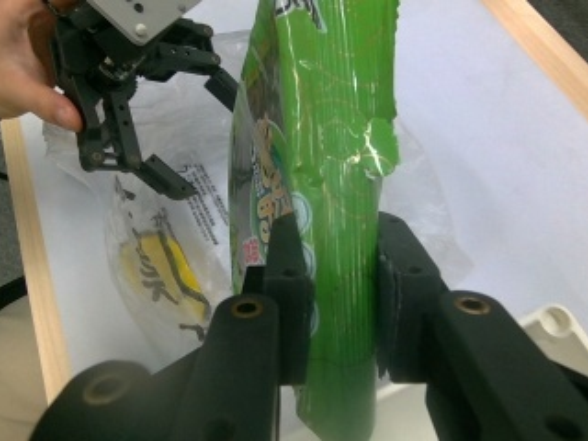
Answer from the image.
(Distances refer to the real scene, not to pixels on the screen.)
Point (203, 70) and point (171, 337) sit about 21.0 cm from each other.
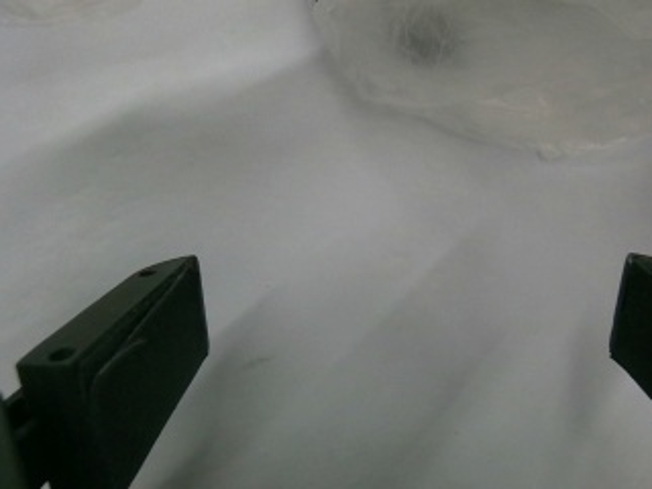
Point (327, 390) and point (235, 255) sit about 4.5 cm from each other.
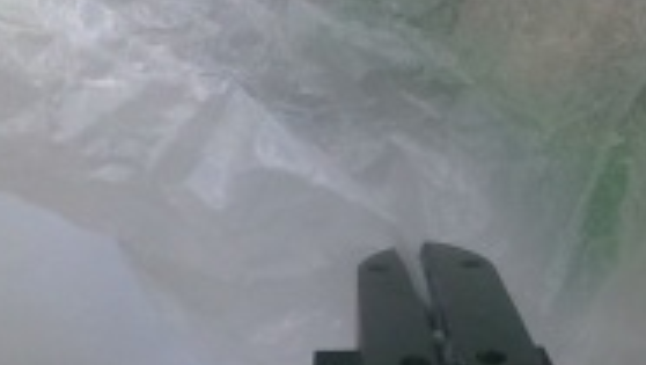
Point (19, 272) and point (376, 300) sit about 13.9 cm from each other.
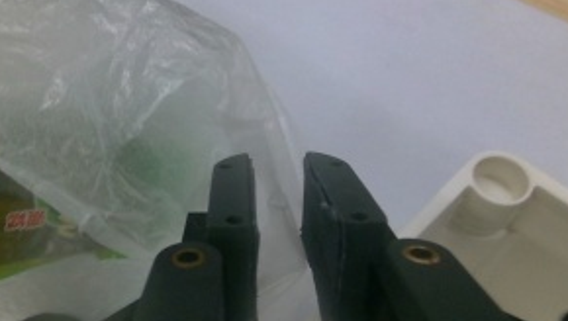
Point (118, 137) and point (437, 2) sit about 23.7 cm from each other.
